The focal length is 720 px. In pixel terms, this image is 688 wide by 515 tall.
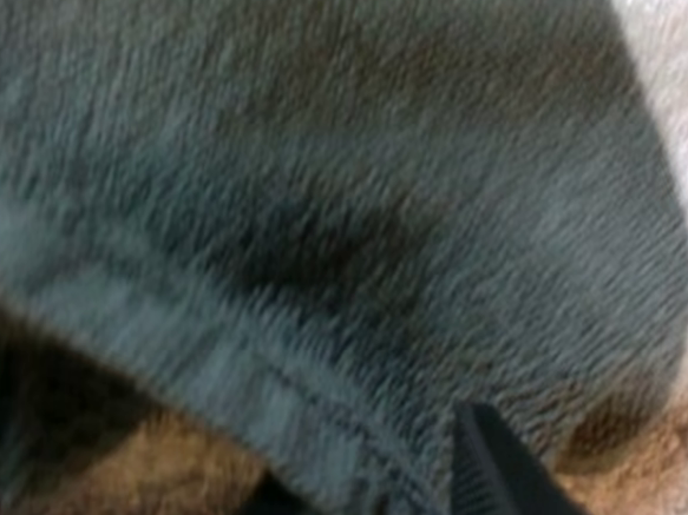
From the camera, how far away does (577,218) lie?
0.446 ft

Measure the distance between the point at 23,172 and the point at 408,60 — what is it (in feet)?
0.215

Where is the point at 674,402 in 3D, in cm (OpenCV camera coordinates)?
(6.5, 2.9, 14.1)

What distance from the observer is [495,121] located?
0.432ft

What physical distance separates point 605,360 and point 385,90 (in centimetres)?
6.5

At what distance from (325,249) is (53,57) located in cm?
5.2

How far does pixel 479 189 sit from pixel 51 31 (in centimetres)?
7.5

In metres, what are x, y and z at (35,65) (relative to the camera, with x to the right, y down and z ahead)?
(-0.047, -0.030, 0.113)

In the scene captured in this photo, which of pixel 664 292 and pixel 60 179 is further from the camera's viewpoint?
pixel 664 292

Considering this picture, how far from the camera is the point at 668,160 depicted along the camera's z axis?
0.468ft

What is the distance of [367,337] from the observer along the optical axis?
0.406 feet

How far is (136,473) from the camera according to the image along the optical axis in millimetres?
120

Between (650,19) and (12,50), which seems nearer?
(12,50)

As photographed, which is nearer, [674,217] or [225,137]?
[225,137]

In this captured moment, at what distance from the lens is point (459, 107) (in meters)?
0.129

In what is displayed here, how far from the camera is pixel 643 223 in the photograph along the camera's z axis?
0.460 feet

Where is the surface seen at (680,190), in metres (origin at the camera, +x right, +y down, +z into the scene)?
(0.067, -0.013, 0.143)

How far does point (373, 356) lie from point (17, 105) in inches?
2.71

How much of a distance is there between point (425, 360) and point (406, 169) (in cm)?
3.4

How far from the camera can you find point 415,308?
12.8 cm

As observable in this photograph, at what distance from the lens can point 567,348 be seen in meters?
0.134
